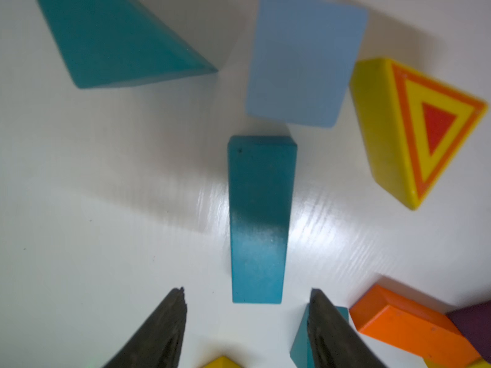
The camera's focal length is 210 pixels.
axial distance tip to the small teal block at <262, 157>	0.019 m
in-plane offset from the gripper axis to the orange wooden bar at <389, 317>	0.086 m right and 0.035 m down
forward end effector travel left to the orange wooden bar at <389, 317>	0.014 m
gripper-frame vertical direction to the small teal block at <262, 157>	up
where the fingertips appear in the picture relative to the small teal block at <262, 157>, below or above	below
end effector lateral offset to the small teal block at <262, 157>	0.006 m right
